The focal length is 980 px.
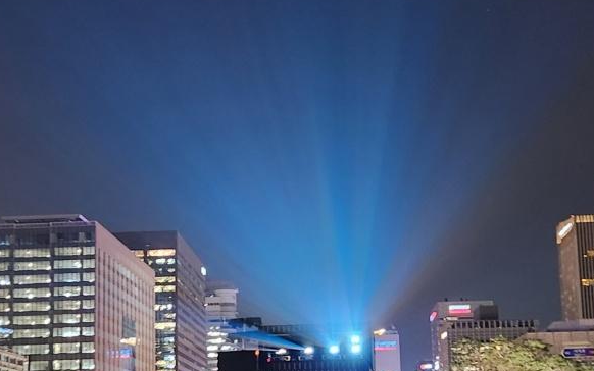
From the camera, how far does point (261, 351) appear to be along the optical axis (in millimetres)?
47515

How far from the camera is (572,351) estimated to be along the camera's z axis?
106 feet

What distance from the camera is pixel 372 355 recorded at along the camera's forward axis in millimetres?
47472

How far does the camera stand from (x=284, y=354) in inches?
1848

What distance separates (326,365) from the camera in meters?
44.9
